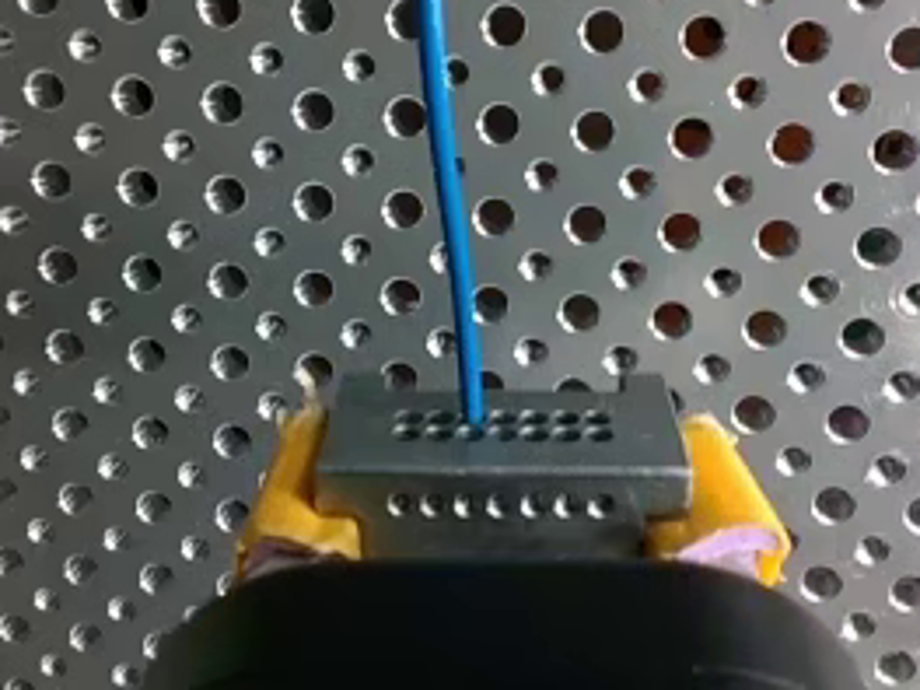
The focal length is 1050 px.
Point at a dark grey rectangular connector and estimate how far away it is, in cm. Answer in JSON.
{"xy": [547, 485], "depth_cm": 11.4}
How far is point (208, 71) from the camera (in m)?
0.225
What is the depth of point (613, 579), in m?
0.080
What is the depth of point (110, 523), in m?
0.263
